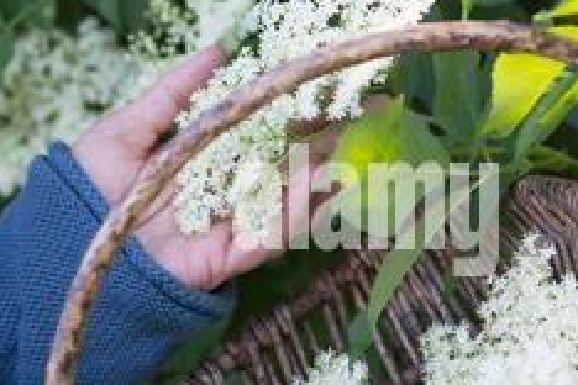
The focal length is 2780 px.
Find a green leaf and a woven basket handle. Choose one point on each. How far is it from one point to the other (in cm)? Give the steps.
Green leaf: pixel (401, 267), depth ≈ 134.9 cm
Woven basket handle: pixel (240, 112), depth ≈ 125.0 cm
Offset in the image plane ≈ 10.2 cm
Depth offset = 134.9 - 125.0 = 9.9 cm
Total distance = sqrt(offset in the image plane^2 + depth offset^2) = sqrt(10.2^2 + 9.9^2) = 14.2 cm
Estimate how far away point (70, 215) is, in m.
1.541
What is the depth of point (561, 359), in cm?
136.7
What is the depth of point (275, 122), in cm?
140.4
